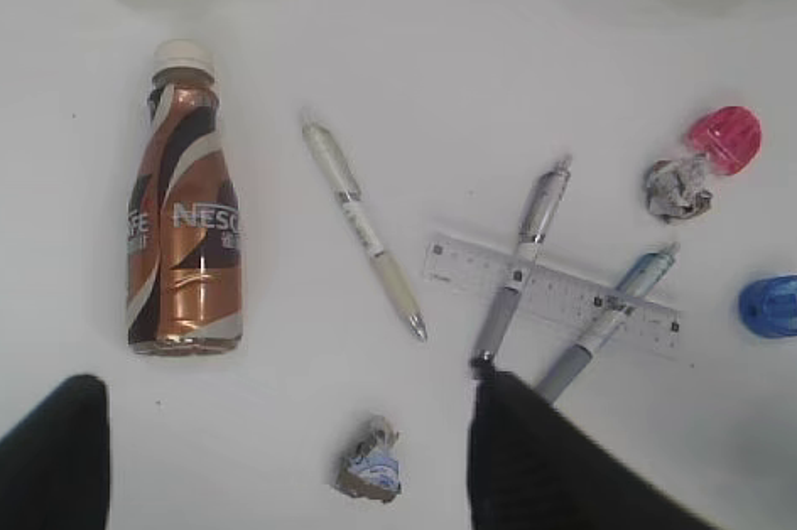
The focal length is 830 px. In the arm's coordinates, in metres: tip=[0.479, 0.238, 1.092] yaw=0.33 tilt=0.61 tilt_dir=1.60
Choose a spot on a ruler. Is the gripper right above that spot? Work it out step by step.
Ruler: at (563, 299)
Where the gripper would land: (157, 401)
Gap right in the picture ≈ 0.233 m
Gap up in the picture ≈ 0.059 m
Picture right, in the arm's axes = (cos(yaw), sin(yaw)) = (cos(0.33), sin(0.33)) = (0.946, 0.324)
Picture up, in the arm's axes = (-sin(yaw), cos(yaw)) = (-0.324, 0.946)
Move = gap right * picture right + gap up * picture up = 0.233 * (0.946, 0.324) + 0.059 * (-0.324, 0.946) = (0.201, 0.131) m
New position = tip + move = (0.479, 0.238) + (0.201, 0.131) = (0.680, 0.369) m
Length of the move = sqrt(0.201^2 + 0.131^2) = 0.240 m
Lined up (within 0.02 m)? 0.240 >= 0.02, so no
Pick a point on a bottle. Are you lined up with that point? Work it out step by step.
Bottle: at (183, 309)
Where the gripper would land: (157, 401)
Gap right in the picture ≈ 0.006 m
Gap up in the picture ≈ 0.043 m
Picture right, in the arm's axes = (cos(yaw), sin(yaw)) = (cos(0.33), sin(0.33)) = (0.946, 0.324)
Picture up, in the arm's axes = (-sin(yaw), cos(yaw)) = (-0.324, 0.946)
Move = gap right * picture right + gap up * picture up = 0.006 * (0.946, 0.324) + 0.043 * (-0.324, 0.946) = (-0.008, 0.043) m
New position = tip + move = (0.479, 0.238) + (-0.008, 0.043) = (0.471, 0.281) m
Length of the move = sqrt((-0.008)^2 + 0.043^2) = 0.044 m
Lined up (within 0.02 m)? 0.044 >= 0.02, so no
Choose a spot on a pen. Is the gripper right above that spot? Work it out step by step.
Pen: at (321, 144)
Where the gripper would land: (157, 401)
Gap right in the picture ≈ 0.087 m
Gap up in the picture ≈ 0.143 m
Picture right, in the arm's axes = (cos(yaw), sin(yaw)) = (cos(0.33), sin(0.33)) = (0.946, 0.324)
Picture up, in the arm's axes = (-sin(yaw), cos(yaw)) = (-0.324, 0.946)
Move = gap right * picture right + gap up * picture up = 0.087 * (0.946, 0.324) + 0.143 * (-0.324, 0.946) = (0.036, 0.163) m
New position = tip + move = (0.479, 0.238) + (0.036, 0.163) = (0.515, 0.401) m
Length of the move = sqrt(0.036^2 + 0.163^2) = 0.167 m
Lined up (within 0.02 m)? 0.167 >= 0.02, so no
